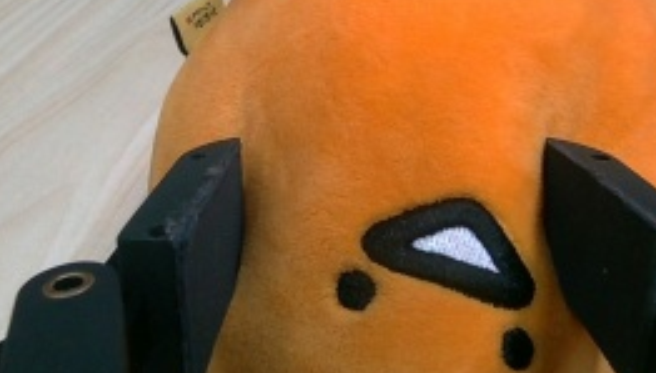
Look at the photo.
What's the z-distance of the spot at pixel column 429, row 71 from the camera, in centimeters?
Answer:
I'd say 9.0 cm.
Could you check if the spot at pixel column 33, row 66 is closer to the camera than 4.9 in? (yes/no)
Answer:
no
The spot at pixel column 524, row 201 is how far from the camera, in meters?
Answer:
0.088 m, roughly.
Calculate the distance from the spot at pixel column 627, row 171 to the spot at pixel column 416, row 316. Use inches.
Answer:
My estimate is 1.5 in.
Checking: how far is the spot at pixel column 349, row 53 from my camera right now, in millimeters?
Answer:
92 mm.
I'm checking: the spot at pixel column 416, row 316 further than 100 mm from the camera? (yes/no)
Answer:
no
